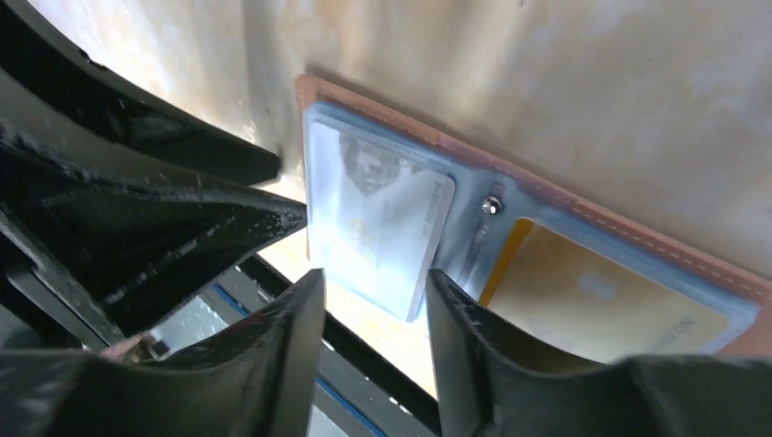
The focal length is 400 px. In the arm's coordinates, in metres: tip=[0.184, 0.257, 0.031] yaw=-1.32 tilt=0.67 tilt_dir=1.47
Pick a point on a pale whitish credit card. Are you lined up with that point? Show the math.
Pale whitish credit card: pixel (379, 198)
Spot straight below the gripper: (392, 260)
Gap right in the image ≈ -0.005 m
Gap up in the image ≈ 0.028 m
Image right, in the arm's axes = (cos(yaw), sin(yaw)) = (cos(-1.32), sin(-1.32)) = (0.248, -0.969)
Image up, in the arm's axes = (-sin(yaw), cos(yaw)) = (0.969, 0.248)
Move = gap right × image right + gap up × image up = -0.005 × (0.248, -0.969) + 0.028 × (0.969, 0.248) = (0.026, 0.012) m
New position = tip + move = (0.184, 0.257) + (0.026, 0.012) = (0.210, 0.269) m
Distance to move = √(0.026² + 0.012²) = 0.029 m
Lined up (within 0.02 m)? 0.029 ≥ 0.02, so no
